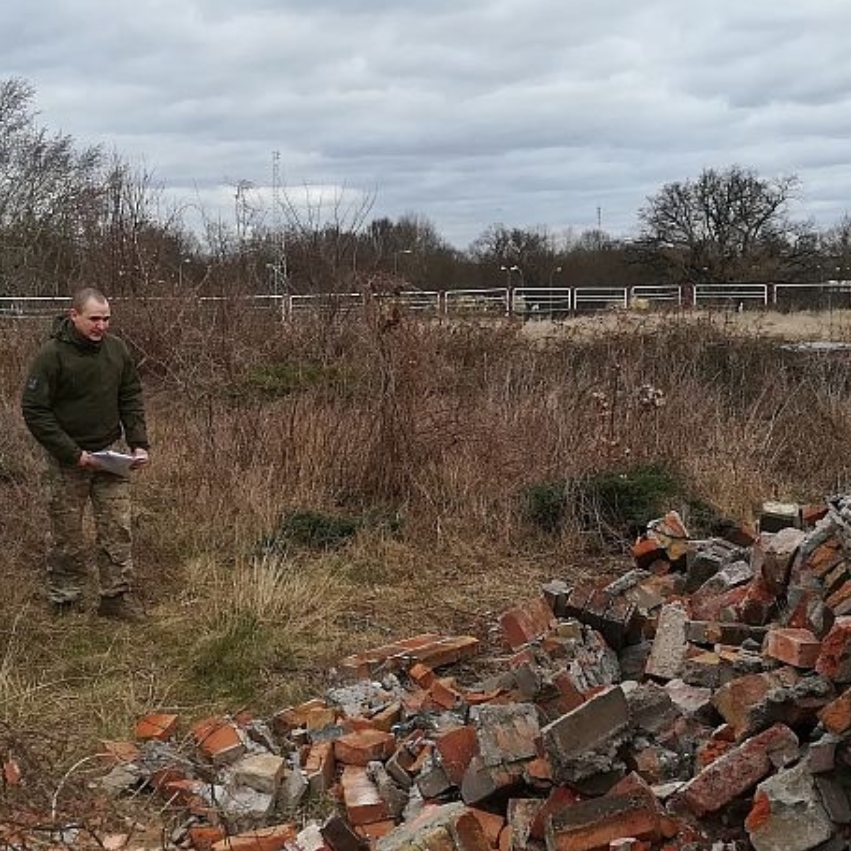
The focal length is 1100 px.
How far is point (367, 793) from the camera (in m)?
4.508
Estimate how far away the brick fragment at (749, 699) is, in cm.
427.0
